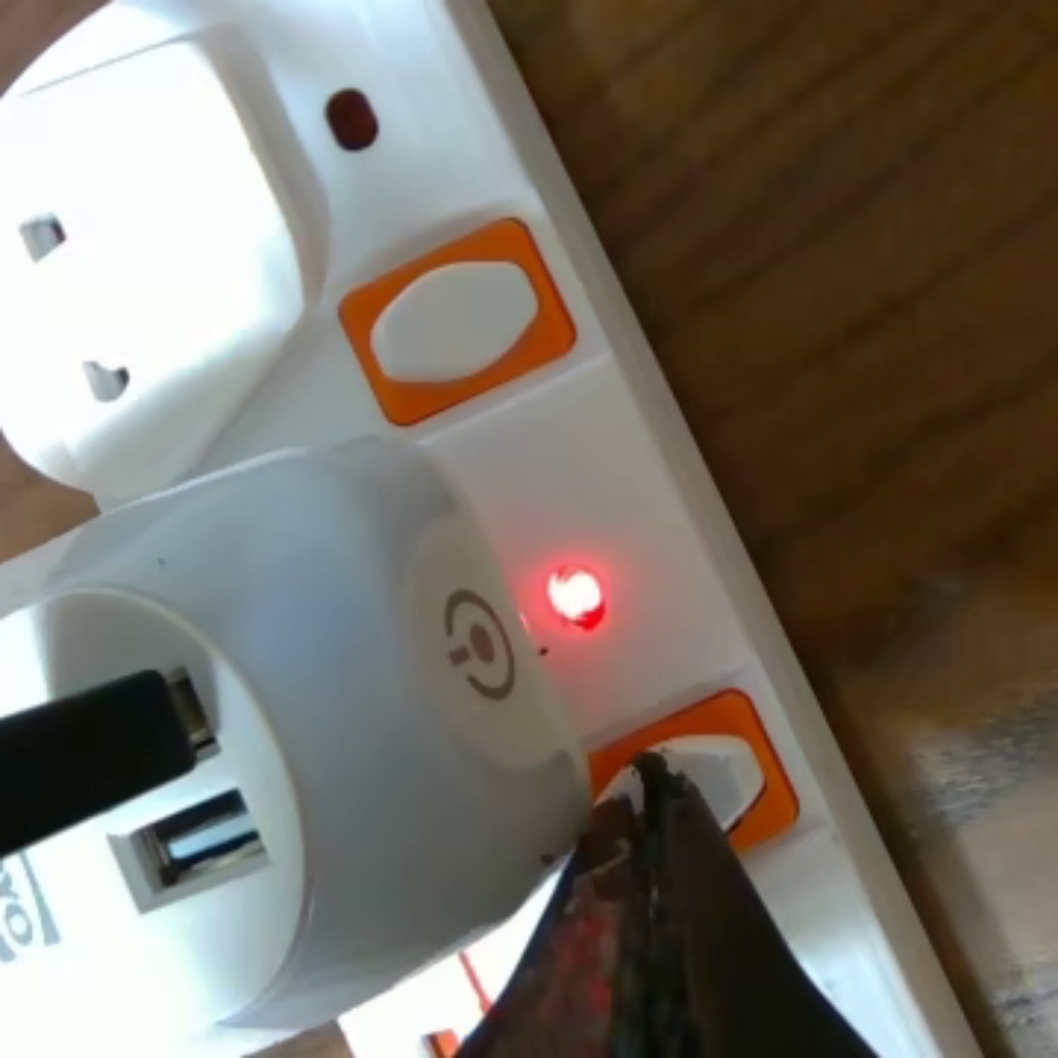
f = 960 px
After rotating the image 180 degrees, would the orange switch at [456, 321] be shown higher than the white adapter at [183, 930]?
no

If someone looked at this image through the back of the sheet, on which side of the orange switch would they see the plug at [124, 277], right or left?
right

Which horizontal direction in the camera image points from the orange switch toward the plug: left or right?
left

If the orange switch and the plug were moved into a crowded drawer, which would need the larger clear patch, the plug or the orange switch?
the plug

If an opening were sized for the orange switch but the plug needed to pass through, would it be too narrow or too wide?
too narrow

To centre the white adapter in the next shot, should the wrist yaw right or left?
left

